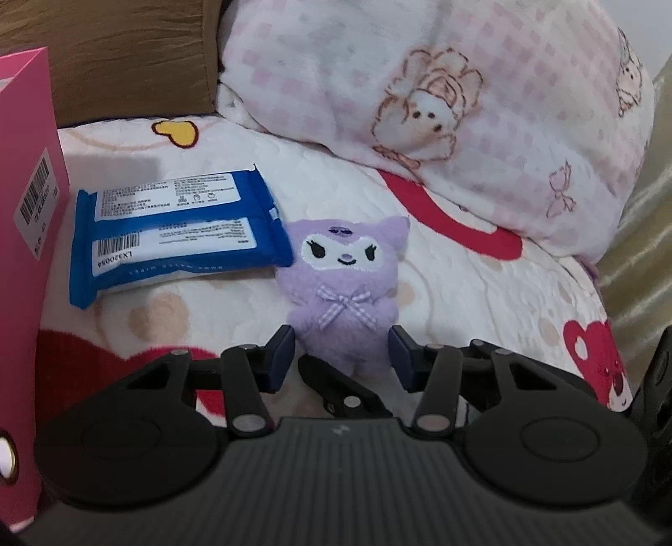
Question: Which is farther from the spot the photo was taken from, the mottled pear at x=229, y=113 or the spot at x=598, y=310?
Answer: I can't answer that: there isn't a mottled pear in the photo.

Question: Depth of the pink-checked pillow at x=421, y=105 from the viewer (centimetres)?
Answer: 25.2 cm

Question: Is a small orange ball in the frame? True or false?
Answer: false

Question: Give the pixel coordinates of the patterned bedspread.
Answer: x=483, y=303

